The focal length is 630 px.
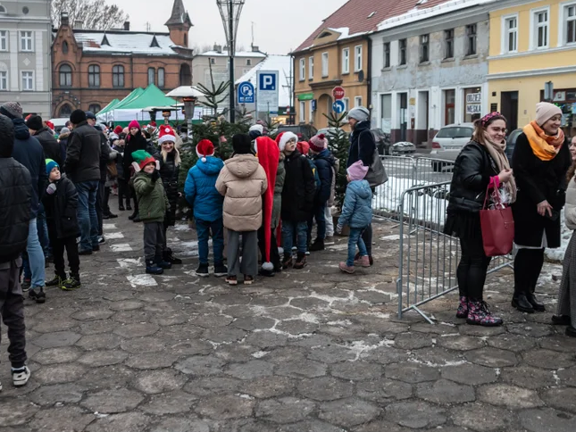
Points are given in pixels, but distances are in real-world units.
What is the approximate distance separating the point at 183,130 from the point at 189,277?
187 inches

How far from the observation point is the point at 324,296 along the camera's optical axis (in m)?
6.78

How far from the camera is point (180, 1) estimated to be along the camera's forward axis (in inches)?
2784

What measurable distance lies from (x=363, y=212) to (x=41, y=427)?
4.67 meters

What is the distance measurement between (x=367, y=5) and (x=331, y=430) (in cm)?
4283

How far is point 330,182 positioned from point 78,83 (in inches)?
2323

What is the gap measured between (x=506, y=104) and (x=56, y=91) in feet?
152

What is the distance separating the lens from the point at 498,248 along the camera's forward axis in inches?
211

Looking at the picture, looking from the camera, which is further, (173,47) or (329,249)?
(173,47)

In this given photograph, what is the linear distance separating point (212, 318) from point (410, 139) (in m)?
31.7

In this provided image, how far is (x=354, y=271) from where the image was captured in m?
7.83

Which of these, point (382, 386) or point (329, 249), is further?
point (329, 249)

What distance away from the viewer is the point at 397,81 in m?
37.5

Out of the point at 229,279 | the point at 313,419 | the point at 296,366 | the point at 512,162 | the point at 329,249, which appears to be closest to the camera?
the point at 313,419

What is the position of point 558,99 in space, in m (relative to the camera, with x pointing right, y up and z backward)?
(11.26, 4.88, -26.63)

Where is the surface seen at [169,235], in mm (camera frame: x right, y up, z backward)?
(-2026, -324, -10673)

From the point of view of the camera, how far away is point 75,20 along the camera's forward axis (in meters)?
63.3

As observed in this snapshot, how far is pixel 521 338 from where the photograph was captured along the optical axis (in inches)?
214

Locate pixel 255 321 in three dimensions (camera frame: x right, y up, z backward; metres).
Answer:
(-0.30, -0.98, -5.94)

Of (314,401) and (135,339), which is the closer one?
(314,401)

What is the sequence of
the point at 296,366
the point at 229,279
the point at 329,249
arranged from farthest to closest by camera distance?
1. the point at 329,249
2. the point at 229,279
3. the point at 296,366

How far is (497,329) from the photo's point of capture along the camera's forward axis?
5.67 m

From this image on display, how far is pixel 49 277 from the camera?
25.0ft
